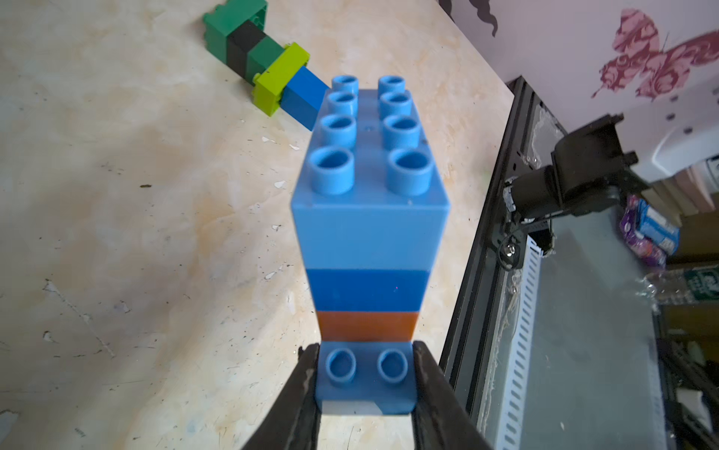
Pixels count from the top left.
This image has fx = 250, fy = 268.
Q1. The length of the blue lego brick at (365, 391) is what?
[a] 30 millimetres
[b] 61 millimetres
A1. a

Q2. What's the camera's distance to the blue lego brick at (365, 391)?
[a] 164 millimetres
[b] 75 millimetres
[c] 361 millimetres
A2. b

